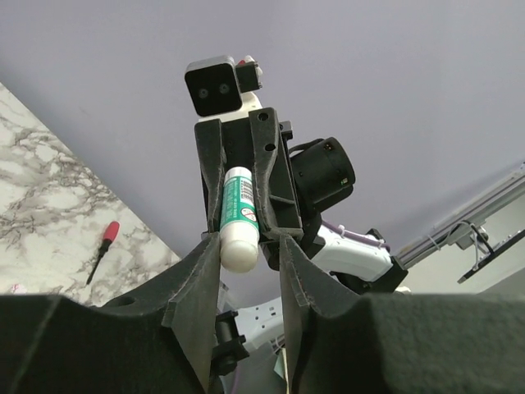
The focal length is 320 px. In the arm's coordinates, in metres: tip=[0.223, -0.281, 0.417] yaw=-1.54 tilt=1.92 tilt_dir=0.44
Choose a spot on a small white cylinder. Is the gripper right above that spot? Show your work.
Small white cylinder: at (239, 227)
Spot straight below the gripper: (250, 241)
Error right in the picture ≈ -0.007 m
Error up in the picture ≈ 0.004 m
Picture right, in the arm's axes = (cos(yaw), sin(yaw)) = (cos(-1.54), sin(-1.54)) = (0.031, -1.000)
Picture up, in the arm's axes = (-sin(yaw), cos(yaw)) = (1.000, 0.031)
Move = error right * picture right + error up * picture up = -0.007 * (0.031, -1.000) + 0.004 * (1.000, 0.031) = (0.004, 0.007) m
New position = tip + move = (0.223, -0.281) + (0.004, 0.007) = (0.227, -0.274) m
Length of the move = sqrt(0.004^2 + 0.007^2) = 0.008 m
Lined up (within 0.02 m)? 0.008 < 0.02, so yes
